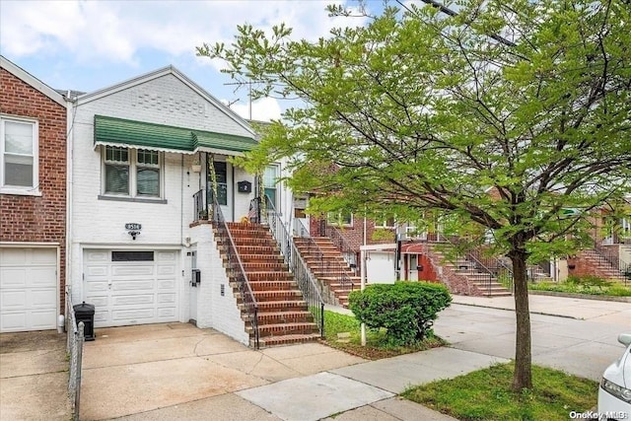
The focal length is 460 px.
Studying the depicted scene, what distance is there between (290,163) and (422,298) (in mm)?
4401

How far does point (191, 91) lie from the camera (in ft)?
44.5

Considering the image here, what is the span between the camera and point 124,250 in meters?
12.4

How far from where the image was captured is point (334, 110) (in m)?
5.48

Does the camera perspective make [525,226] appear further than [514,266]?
No

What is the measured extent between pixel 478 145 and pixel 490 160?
0.79 feet

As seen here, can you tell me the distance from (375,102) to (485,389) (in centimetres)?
433

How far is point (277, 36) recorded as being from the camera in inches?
213

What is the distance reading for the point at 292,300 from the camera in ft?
36.3

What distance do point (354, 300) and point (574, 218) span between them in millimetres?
4987

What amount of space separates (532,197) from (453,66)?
1.90m

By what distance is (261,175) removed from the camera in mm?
13836

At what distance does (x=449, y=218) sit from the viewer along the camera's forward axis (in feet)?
22.0

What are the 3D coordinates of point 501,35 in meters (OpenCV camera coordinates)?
(2.35, -2.21, 5.80)

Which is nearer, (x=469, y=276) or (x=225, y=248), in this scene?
(x=225, y=248)

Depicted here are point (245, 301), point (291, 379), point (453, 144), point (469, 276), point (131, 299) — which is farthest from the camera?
point (469, 276)

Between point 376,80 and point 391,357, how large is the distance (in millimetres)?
5409

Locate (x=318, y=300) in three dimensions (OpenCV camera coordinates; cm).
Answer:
(8, 210, 1071)

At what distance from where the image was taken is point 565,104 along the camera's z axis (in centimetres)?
510

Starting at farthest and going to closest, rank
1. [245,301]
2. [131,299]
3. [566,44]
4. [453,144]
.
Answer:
[131,299] > [245,301] > [453,144] > [566,44]

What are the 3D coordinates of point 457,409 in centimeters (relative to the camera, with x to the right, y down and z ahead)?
(178, 249, 573)

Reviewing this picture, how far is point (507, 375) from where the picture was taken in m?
7.25

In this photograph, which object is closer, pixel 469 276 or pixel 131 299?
pixel 131 299
